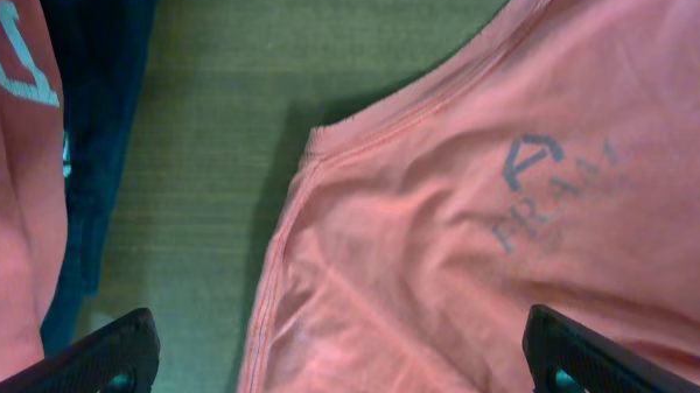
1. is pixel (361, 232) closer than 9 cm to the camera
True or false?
False
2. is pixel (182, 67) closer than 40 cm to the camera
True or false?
True
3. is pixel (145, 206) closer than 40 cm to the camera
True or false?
True
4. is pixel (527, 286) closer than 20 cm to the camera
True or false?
False
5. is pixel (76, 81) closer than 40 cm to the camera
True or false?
True
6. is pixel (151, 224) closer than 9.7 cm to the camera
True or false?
False
